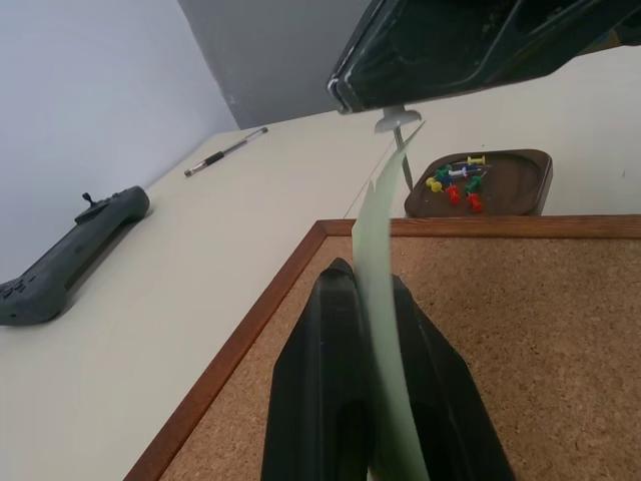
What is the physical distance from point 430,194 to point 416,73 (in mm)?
239

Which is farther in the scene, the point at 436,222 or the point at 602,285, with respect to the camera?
the point at 436,222

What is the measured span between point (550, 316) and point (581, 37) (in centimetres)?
14.2

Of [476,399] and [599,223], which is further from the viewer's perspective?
[599,223]

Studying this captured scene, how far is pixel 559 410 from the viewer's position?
0.465 ft

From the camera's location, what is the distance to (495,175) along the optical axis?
11.11 inches

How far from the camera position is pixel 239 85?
726 millimetres

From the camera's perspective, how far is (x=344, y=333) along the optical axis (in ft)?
0.221

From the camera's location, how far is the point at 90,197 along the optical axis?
54.8cm

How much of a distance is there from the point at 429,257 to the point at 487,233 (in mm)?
36

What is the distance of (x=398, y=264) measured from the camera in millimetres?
240

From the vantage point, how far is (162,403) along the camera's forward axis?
0.229 metres

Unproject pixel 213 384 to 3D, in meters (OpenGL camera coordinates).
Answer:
(-0.058, -0.077, -0.213)

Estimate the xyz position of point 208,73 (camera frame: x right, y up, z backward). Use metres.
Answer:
(-0.208, 0.314, -0.723)

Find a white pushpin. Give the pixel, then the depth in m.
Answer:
[398, 119], 0.069 m

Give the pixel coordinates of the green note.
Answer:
[384,302]

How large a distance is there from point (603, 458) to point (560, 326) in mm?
55

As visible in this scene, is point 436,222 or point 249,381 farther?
point 436,222

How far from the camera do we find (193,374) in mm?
239
